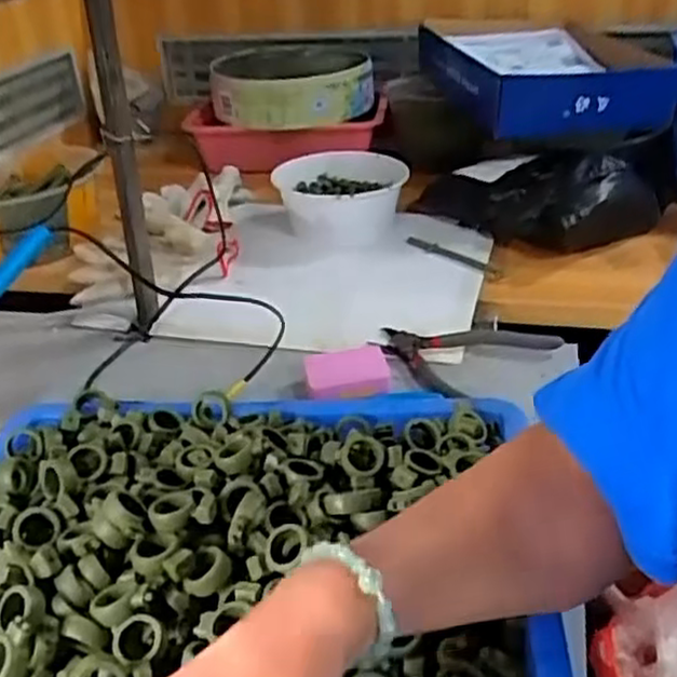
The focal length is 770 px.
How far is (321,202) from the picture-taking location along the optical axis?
930 mm

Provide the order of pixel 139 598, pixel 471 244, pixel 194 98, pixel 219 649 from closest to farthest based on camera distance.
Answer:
1. pixel 219 649
2. pixel 139 598
3. pixel 471 244
4. pixel 194 98

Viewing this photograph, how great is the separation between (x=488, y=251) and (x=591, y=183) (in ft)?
0.462

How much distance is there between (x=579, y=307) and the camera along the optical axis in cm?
83.0

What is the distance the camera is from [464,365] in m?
0.729

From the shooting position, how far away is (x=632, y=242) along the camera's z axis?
36.19 inches

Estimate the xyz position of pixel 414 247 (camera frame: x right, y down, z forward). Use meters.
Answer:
(0.093, -0.112, 0.945)

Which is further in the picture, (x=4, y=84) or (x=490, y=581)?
(x=4, y=84)

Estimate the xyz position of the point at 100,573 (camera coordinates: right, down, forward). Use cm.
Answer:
(-13.1, 13.0, 42.7)

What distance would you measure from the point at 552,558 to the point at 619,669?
0.585m

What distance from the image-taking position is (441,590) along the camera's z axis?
13.23 inches

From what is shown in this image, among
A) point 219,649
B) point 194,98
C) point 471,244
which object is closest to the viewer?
point 219,649

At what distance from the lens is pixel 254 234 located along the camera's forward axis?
103.5cm

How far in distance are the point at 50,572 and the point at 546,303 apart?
1.934 feet

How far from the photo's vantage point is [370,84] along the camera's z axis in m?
1.209

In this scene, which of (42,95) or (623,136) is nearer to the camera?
(623,136)

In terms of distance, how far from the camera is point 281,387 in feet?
2.445

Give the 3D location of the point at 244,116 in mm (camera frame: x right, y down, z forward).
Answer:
(-145, -343, 1191)

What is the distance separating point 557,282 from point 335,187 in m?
0.360

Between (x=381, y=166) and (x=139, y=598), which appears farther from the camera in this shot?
(x=381, y=166)

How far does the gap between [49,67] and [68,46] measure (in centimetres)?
17.2

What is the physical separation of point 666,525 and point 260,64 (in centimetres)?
134.1

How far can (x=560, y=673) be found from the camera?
36.2cm
